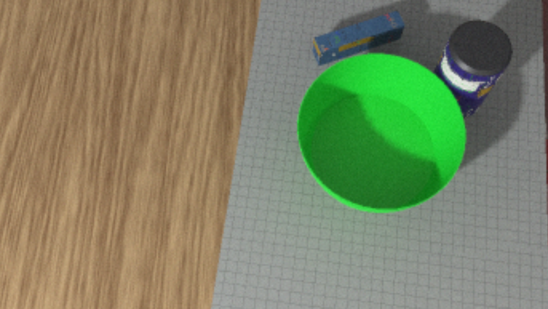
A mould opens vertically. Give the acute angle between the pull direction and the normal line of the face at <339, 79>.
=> 76 degrees
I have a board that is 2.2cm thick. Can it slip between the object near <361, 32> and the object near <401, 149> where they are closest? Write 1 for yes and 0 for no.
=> 1
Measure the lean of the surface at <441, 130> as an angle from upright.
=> 16 degrees
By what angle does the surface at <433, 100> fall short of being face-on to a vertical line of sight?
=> 76 degrees
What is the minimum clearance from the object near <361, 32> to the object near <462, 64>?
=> 6.3cm
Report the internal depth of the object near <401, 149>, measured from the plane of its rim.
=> 6.9cm
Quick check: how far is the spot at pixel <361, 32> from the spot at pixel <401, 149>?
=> 14.7cm
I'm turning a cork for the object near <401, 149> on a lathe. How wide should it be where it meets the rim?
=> 17.5cm
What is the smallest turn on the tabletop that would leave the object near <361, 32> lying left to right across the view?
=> 20 degrees
